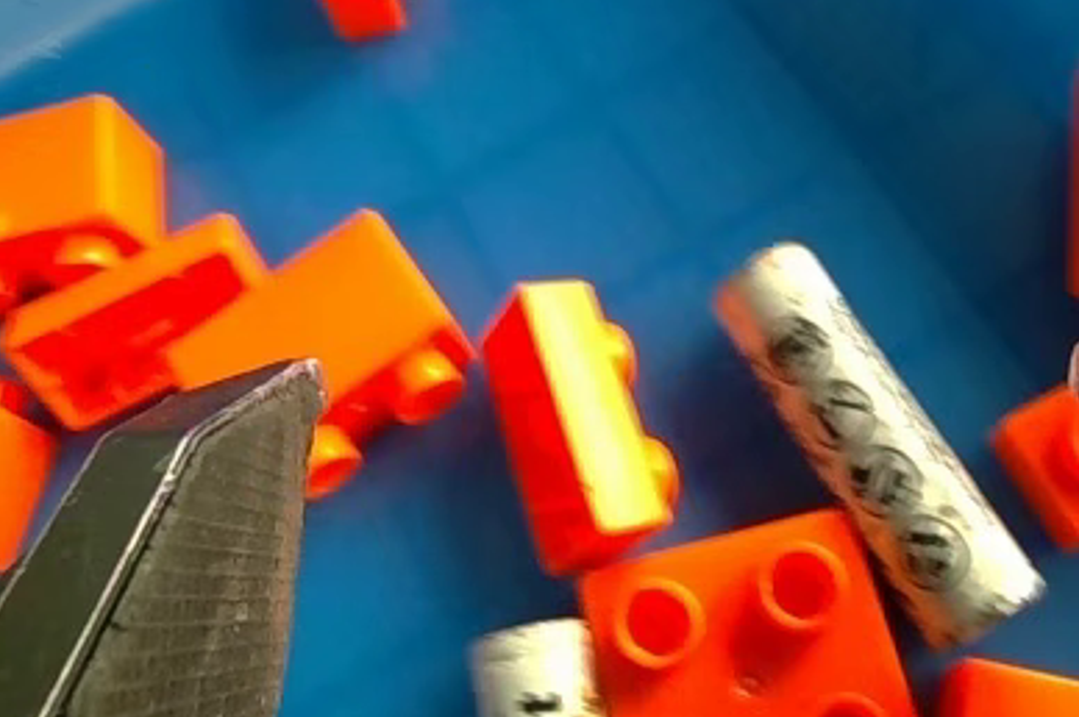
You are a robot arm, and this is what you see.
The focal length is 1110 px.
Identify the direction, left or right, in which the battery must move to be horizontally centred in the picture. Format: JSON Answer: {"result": "left"}
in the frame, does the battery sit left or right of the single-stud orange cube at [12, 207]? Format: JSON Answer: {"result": "right"}
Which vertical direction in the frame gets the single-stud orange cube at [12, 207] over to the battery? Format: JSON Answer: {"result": "down"}
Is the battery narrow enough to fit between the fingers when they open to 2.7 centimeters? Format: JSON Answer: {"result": true}
